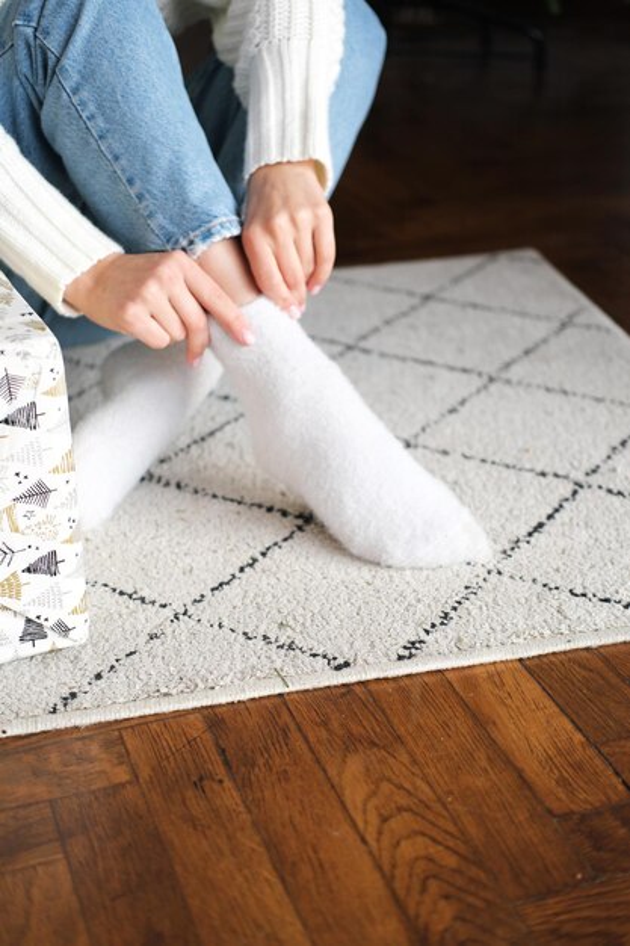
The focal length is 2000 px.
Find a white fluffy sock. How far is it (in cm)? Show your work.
Location: (340, 449)
Opposite edges: (213, 319), (446, 564)
Span in pixels = sqrt((446 - 213)^2 + (564 - 319)^2) = 338 px
Real span ≈ 25.0 cm
Distance = focal length * real span / span in pixels = 2000 * 25.0 / 338 = 147.9 cm
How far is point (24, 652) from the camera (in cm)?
138.3
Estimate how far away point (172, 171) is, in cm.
143.2
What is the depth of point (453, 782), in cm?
128.5
